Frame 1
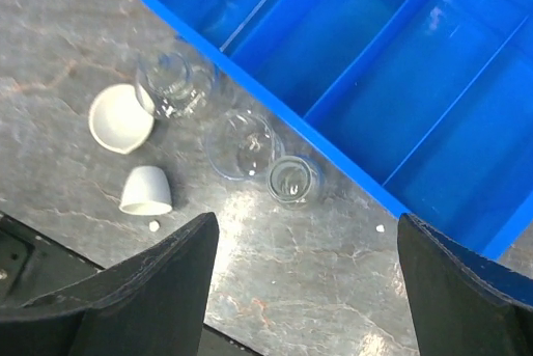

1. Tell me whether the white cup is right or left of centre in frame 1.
left
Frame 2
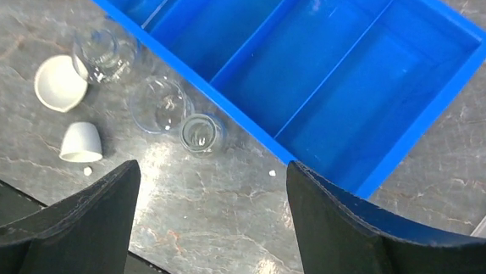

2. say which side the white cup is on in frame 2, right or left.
left
